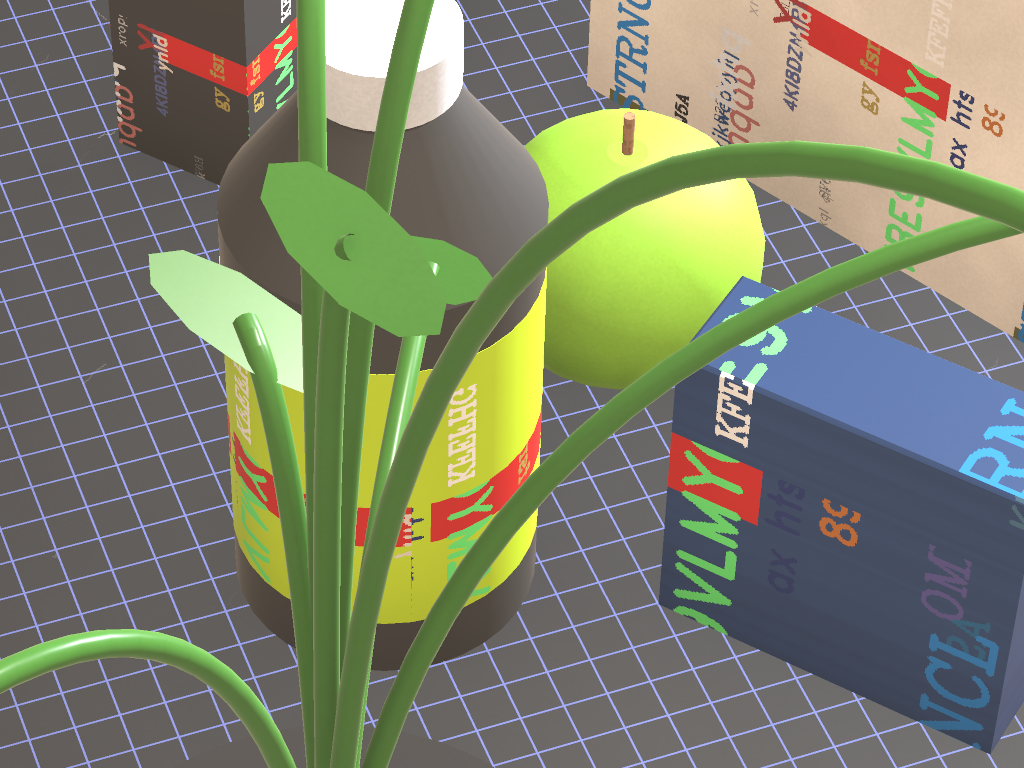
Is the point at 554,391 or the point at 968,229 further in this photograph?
the point at 554,391

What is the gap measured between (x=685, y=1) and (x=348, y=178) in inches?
7.20

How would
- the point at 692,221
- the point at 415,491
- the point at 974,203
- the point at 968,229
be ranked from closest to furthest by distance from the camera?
1. the point at 974,203
2. the point at 968,229
3. the point at 415,491
4. the point at 692,221

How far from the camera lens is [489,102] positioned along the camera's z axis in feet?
2.811

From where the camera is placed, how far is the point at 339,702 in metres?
0.535

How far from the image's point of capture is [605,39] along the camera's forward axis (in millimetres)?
845

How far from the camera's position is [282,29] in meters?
0.810

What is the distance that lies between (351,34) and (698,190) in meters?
0.131

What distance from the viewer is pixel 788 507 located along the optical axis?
0.705 metres

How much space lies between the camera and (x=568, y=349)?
763 millimetres

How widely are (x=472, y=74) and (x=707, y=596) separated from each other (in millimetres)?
181

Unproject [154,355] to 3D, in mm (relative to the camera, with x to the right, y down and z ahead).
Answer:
(-80, -6, 795)

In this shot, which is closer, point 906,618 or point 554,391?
point 906,618

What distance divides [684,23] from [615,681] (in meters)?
0.170

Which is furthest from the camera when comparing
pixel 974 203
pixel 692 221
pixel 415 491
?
pixel 692 221

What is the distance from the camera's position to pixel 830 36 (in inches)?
31.07

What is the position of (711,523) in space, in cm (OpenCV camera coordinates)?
(4.0, 2.8, 72.0)

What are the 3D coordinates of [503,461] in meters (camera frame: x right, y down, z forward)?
(-0.002, 0.015, 0.704)

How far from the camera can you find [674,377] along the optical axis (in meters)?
0.505

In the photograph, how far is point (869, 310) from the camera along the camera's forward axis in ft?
2.657

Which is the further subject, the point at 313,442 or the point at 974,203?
the point at 313,442

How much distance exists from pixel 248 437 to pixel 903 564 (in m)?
0.131

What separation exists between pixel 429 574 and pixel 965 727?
11.2cm
